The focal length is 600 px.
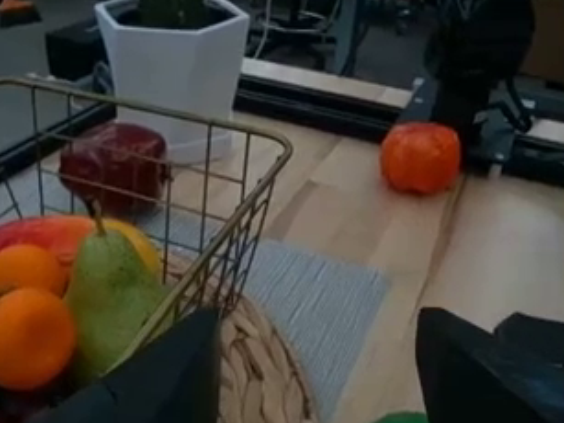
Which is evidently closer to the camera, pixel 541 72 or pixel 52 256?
pixel 52 256

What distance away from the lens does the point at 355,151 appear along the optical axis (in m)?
0.659

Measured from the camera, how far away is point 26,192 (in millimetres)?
538

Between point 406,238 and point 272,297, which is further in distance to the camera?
point 406,238

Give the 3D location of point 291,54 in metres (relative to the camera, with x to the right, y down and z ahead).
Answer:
(0.051, -0.898, 3.449)

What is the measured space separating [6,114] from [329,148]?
246.3cm

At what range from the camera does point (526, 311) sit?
0.455 metres

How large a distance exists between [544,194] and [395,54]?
295.4cm

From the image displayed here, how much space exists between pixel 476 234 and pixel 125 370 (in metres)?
0.502

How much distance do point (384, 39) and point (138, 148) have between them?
3327mm

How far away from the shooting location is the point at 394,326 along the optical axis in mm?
427

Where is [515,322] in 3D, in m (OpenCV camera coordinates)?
(0.111, 0.053, 0.281)

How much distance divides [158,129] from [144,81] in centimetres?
4.8

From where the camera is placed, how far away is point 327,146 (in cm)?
66.3

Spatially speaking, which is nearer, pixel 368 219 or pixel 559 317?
pixel 559 317

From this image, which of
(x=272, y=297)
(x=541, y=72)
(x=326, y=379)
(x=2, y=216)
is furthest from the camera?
(x=541, y=72)

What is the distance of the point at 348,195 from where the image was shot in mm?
579

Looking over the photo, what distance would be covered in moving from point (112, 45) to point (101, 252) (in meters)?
0.299

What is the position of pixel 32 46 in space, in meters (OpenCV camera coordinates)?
(-1.463, -0.960, 3.479)

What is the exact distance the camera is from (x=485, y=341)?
0.090m

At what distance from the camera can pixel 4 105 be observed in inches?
110.30

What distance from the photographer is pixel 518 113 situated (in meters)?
0.669

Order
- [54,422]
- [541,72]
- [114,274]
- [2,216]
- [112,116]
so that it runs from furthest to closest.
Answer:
1. [541,72]
2. [112,116]
3. [2,216]
4. [114,274]
5. [54,422]
